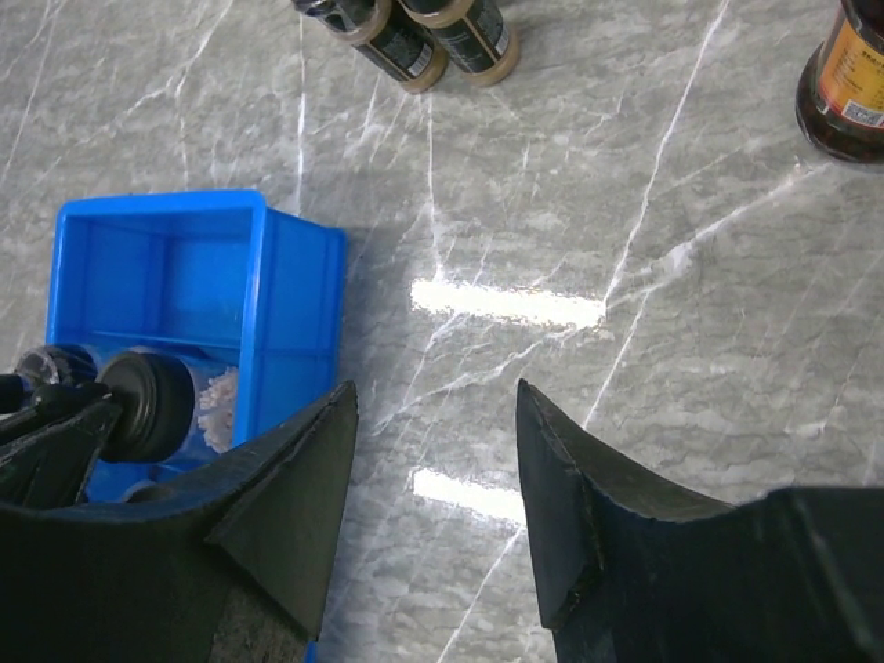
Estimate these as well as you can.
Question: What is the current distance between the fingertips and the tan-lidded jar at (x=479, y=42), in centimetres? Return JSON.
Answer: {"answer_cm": 23.1}

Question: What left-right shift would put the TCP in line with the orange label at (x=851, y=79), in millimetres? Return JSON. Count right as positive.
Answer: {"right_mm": 152}

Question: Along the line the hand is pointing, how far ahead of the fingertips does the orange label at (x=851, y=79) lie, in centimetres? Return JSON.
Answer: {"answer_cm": 11.8}

